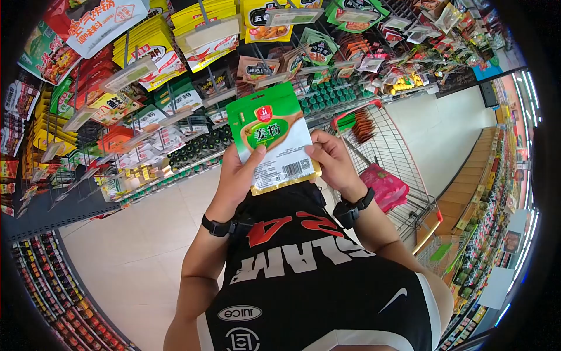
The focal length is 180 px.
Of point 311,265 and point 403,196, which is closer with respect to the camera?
point 311,265

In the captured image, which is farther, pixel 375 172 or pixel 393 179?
pixel 375 172

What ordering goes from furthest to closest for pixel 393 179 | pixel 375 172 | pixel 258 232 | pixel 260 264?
1. pixel 375 172
2. pixel 393 179
3. pixel 258 232
4. pixel 260 264

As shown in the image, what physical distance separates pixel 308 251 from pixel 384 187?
0.78 metres

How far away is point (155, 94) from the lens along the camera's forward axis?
420 mm

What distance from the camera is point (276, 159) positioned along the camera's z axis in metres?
0.31

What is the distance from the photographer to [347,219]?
316 millimetres

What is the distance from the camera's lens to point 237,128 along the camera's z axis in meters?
0.32

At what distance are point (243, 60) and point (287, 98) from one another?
28.2 cm

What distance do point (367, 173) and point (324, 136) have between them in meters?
0.84

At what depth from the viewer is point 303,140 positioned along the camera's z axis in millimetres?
308

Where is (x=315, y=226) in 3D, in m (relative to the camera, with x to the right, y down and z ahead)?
(0.089, 0.116, 0.336)

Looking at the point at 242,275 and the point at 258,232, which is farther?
the point at 258,232

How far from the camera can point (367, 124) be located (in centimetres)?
90.7

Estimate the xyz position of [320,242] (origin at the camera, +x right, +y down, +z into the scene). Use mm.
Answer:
(90, 135, 298)

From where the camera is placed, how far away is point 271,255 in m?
0.29

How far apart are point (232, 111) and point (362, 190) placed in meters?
0.29

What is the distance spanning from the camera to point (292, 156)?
0.31 meters

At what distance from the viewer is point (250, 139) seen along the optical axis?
12.60 inches

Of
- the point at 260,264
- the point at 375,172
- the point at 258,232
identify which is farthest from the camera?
the point at 375,172

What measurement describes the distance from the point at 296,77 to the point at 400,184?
0.79 meters

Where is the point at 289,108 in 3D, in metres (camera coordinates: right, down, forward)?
(0.033, -0.108, 0.311)

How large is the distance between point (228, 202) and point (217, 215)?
3.8 cm
